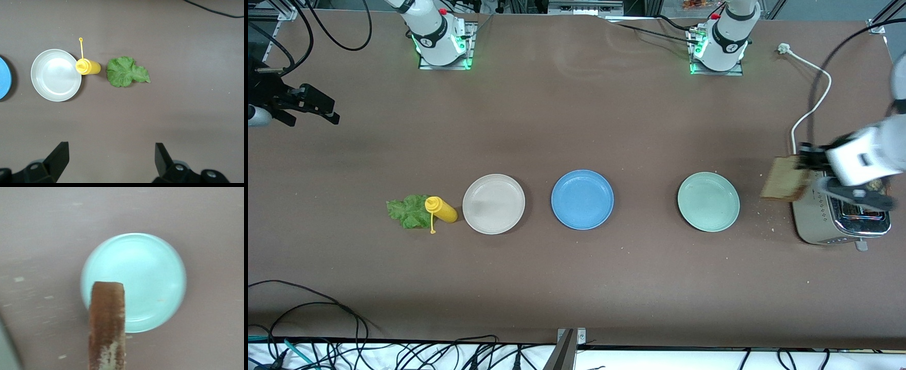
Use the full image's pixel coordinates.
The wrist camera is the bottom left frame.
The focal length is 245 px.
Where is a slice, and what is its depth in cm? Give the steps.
Position in the image: (108, 363)
Opposite edges: (89, 366), (124, 366)
Size in the image = 124 - 89 = 35 px
True size ≈ 1.8 cm
Distance from the camera = focal length * true size / size in the image = 245 * 1.8 / 35 = 12.6 cm
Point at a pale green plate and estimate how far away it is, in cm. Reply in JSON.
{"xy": [133, 281], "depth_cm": 49.5}
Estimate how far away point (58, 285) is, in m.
0.488
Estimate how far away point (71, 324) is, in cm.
51.4
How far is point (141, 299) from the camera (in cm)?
50.7
